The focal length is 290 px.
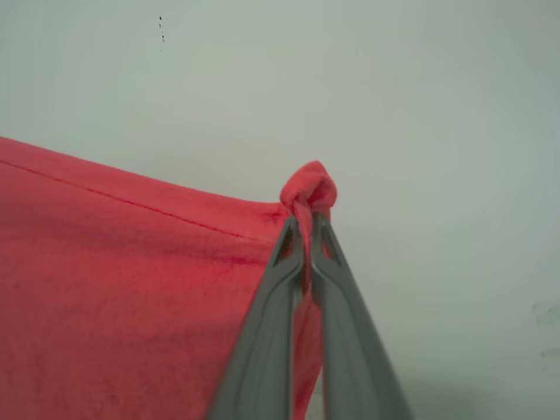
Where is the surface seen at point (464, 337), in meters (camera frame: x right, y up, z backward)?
(0.318, -0.221, -0.466)

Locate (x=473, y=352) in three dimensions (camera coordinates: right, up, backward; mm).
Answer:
(341, -251, -471)

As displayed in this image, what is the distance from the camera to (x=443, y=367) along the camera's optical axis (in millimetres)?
502

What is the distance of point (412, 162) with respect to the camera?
388 millimetres

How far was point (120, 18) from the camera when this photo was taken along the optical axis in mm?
441

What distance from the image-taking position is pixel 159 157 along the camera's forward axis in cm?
51.4

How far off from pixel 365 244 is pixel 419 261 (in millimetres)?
88

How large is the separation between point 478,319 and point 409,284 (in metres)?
0.129

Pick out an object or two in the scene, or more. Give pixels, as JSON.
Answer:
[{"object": "jersey", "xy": [77, 262]}]

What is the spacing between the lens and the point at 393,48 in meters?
0.349

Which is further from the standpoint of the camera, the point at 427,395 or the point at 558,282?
the point at 427,395

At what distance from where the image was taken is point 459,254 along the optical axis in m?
0.415

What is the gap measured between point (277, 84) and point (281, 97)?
0.060 ft

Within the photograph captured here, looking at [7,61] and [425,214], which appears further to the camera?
[7,61]

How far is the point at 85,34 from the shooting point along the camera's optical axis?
1.540 ft

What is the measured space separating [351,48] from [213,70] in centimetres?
20.2

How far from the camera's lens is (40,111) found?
1.833 feet
